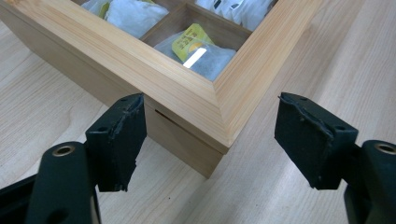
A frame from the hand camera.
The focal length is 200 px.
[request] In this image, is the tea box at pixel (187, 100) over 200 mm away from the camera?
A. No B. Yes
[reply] A
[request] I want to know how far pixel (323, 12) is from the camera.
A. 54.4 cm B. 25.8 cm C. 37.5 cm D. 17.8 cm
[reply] B
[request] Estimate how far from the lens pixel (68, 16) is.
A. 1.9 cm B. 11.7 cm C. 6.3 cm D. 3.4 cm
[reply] B
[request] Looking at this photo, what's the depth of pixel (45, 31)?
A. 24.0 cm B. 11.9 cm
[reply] B
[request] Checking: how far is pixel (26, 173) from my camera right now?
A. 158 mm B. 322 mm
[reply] A
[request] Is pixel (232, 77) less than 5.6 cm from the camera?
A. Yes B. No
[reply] B
